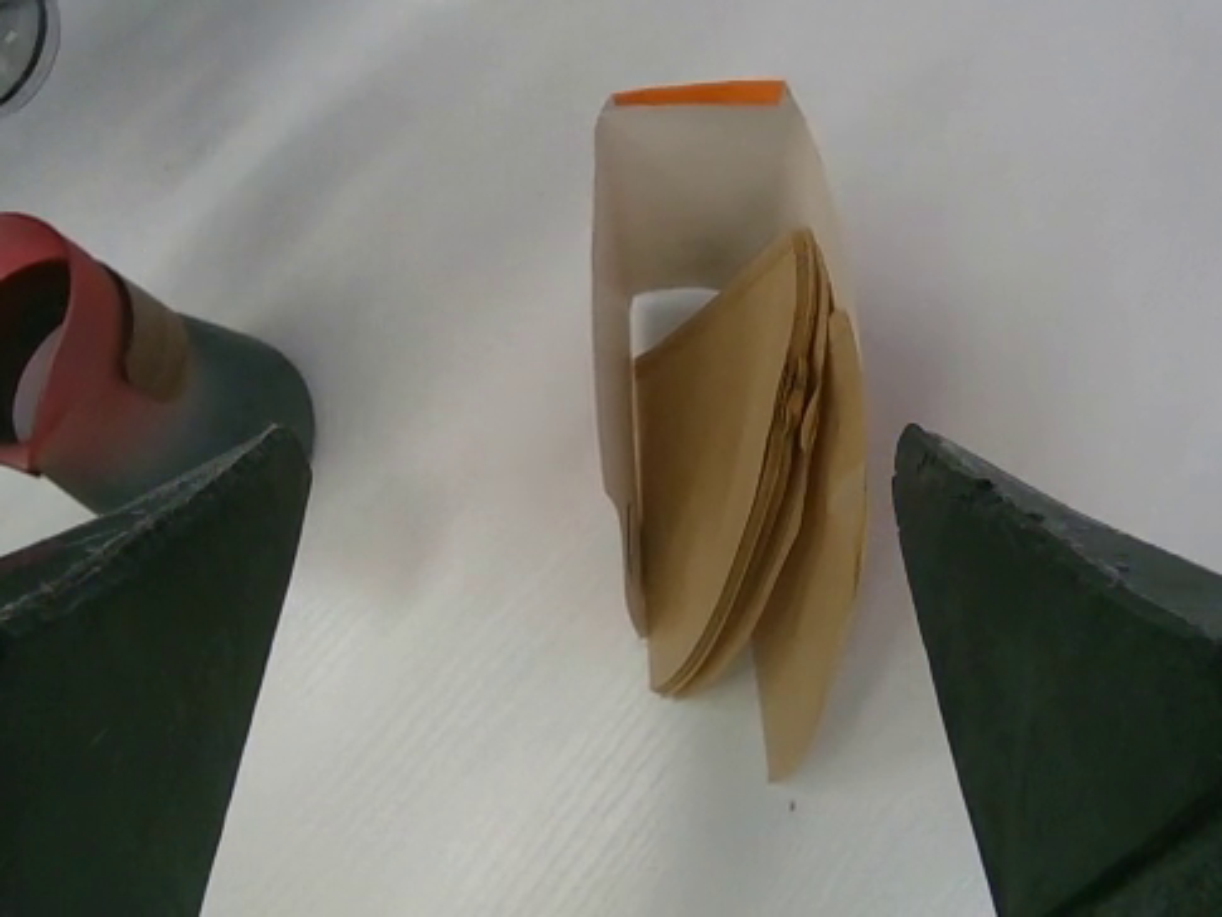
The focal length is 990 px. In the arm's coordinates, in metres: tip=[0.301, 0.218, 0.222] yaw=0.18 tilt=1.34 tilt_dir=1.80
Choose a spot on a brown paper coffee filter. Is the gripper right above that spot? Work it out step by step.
Brown paper coffee filter: pixel (802, 638)
Going straight down, the gripper lands at: (708, 629)
Offset right in the image ≈ 0.027 m
Offset up in the image ≈ -0.003 m
Image right, in the arm's axes = (cos(yaw), sin(yaw)) = (cos(0.18), sin(0.18)) = (0.984, 0.179)
Image up, in the arm's axes = (-sin(yaw), cos(yaw)) = (-0.179, 0.984)
Move = offset right × image right + offset up × image up = 0.027 × (0.984, 0.179) + (-0.003) × (-0.179, 0.984) = (0.027, 0.002) m
Target = tip + move = (0.301, 0.218) + (0.027, 0.002) = (0.328, 0.220) m
Distance to move = √(0.027² + 0.002²) = 0.027 m
Lined up (within 0.02 m)? 0.027 ≥ 0.02, so no
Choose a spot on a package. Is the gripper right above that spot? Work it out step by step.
Package: pixel (734, 427)
Going straight down, the gripper lands at: (708, 629)
Offset right in the image ≈ 0.012 m
Offset up in the image ≈ 0.056 m
Image right, in the arm's axes = (cos(yaw), sin(yaw)) = (cos(0.18), sin(0.18)) = (0.984, 0.179)
Image up, in the arm's axes = (-sin(yaw), cos(yaw)) = (-0.179, 0.984)
Move = offset right × image right + offset up × image up = 0.012 × (0.984, 0.179) + 0.056 × (-0.179, 0.984) = (0.002, 0.057) m
Target = tip + move = (0.301, 0.218) + (0.002, 0.057) = (0.303, 0.275) m
Distance to move = √(0.002² + 0.057²) = 0.057 m
Lined up (within 0.02 m)? 0.057 ≥ 0.02, so no
